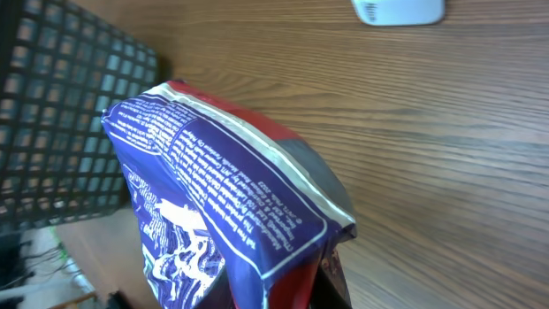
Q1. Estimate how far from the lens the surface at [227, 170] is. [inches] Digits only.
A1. 3.2

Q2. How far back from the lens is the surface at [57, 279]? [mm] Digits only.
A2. 2613

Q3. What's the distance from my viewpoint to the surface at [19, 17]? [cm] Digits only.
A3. 35.4

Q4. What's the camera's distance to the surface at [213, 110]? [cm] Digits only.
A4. 10.1

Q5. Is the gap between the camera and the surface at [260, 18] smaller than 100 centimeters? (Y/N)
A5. Y

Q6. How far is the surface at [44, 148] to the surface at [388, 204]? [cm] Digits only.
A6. 49.1

